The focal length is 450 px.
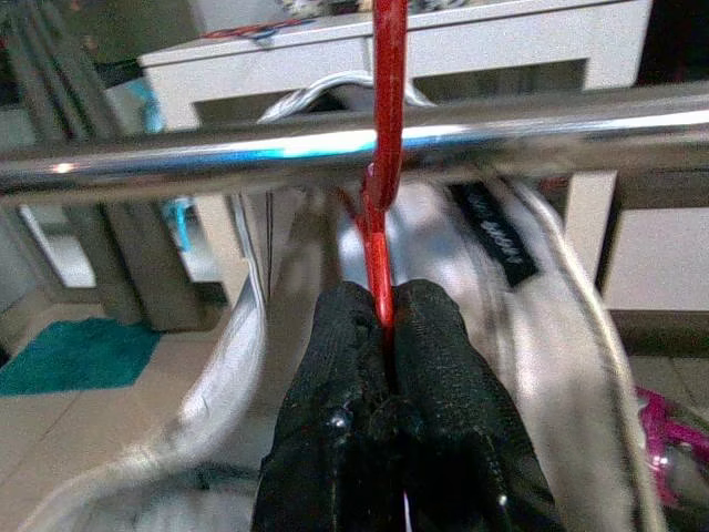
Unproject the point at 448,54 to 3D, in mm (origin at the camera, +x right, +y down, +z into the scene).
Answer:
(126, -281, 605)

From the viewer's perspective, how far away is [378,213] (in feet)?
0.310

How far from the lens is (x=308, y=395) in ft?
0.206

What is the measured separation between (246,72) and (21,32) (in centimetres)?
61.3

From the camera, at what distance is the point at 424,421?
0.197ft

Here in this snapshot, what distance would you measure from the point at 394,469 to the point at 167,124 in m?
0.791

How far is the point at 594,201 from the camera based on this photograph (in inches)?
26.89

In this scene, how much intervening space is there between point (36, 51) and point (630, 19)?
1.092 meters

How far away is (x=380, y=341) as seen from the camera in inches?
2.96

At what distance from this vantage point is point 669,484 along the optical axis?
74.9cm

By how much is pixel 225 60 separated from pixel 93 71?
511mm

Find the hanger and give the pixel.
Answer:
[380, 144]

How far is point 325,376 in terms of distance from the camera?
6.5 cm

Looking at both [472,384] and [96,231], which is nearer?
[472,384]

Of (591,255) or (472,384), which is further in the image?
(591,255)

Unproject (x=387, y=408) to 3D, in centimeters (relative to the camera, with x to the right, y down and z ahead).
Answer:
(0.4, 2.0, 6.2)

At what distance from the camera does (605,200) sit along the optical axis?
68.0 centimetres

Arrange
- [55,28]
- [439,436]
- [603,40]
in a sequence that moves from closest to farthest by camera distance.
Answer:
[439,436]
[603,40]
[55,28]
